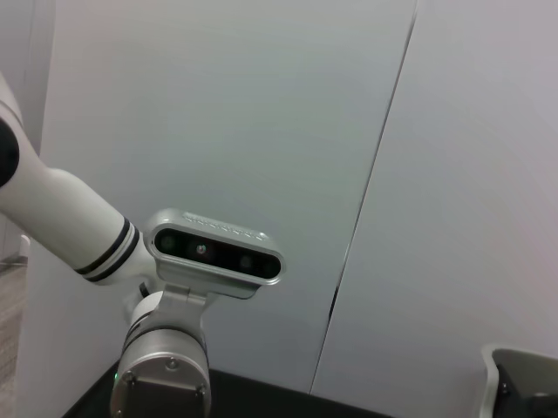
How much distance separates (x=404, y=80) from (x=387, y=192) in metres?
0.13

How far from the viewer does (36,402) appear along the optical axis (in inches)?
27.59

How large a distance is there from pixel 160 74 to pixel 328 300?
34.3 cm

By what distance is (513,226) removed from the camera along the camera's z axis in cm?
63.1

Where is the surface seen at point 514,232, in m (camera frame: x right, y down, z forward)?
(0.273, 0.026, 0.633)

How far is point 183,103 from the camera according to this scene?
2.034ft

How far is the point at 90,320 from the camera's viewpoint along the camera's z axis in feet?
2.19

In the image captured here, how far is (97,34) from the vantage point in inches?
23.82

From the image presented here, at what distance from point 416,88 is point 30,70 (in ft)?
4.23

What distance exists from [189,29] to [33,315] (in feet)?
1.32

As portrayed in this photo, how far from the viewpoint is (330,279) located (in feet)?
2.19

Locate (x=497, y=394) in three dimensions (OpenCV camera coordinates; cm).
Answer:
(17.5, 15.2, 43.8)

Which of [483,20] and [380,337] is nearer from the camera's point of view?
[483,20]

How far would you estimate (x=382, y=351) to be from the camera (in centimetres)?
68.5

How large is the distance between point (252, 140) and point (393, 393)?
377 millimetres

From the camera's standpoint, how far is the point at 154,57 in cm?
60.8

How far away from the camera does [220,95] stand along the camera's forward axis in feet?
2.02

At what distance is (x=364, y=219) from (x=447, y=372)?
0.23m

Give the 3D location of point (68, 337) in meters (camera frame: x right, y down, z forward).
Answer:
(-0.273, 0.161, 0.673)

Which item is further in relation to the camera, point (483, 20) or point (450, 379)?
point (450, 379)
